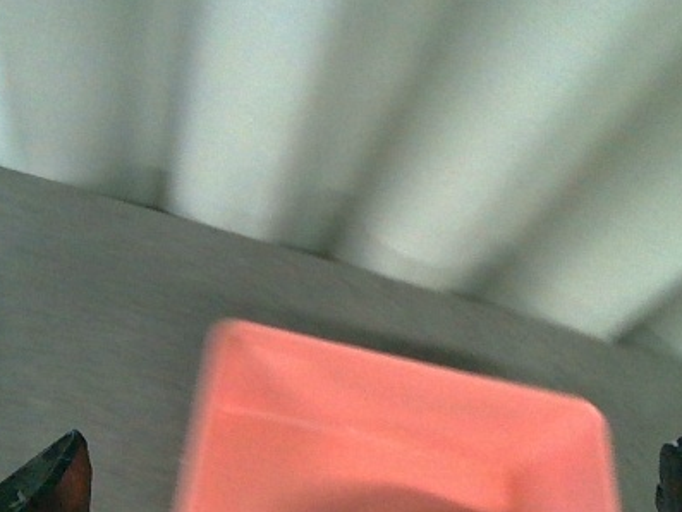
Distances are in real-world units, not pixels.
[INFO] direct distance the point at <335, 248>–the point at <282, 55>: 21.5 cm
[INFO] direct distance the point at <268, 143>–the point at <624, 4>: 22.1 cm
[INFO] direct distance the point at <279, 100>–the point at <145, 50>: 9.6 cm
